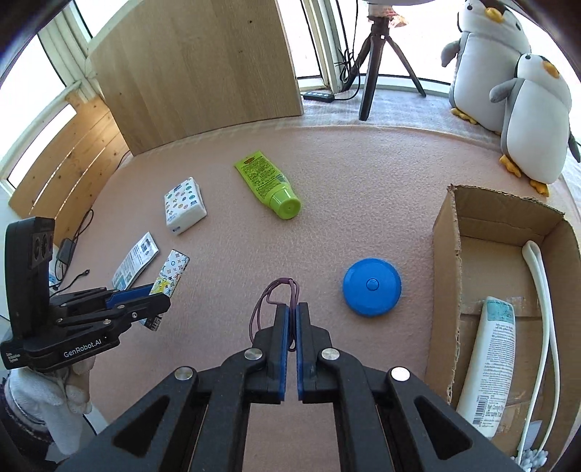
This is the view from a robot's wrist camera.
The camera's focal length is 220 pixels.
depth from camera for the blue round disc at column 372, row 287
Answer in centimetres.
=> 17.0
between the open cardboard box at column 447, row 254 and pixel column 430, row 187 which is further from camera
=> pixel column 430, row 187
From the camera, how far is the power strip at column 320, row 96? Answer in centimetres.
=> 36.2
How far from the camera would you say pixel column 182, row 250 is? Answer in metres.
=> 0.261
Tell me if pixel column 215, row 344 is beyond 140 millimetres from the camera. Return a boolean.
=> True
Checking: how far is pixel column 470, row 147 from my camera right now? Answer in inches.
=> 8.9
